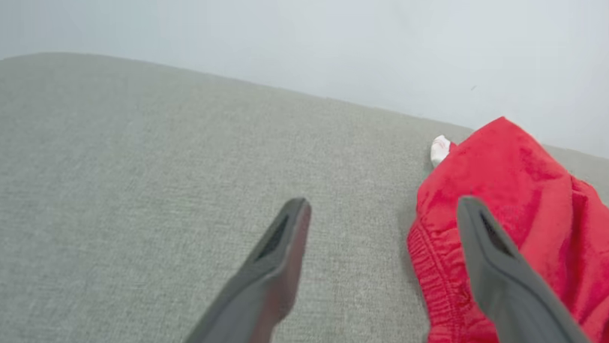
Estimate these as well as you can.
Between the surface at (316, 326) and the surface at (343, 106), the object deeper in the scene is the surface at (343, 106).
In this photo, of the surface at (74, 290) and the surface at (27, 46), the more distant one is the surface at (27, 46).
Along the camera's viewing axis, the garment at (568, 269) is 198mm out.
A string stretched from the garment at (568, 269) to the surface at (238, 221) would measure 202mm.
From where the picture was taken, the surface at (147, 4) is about 591mm away.
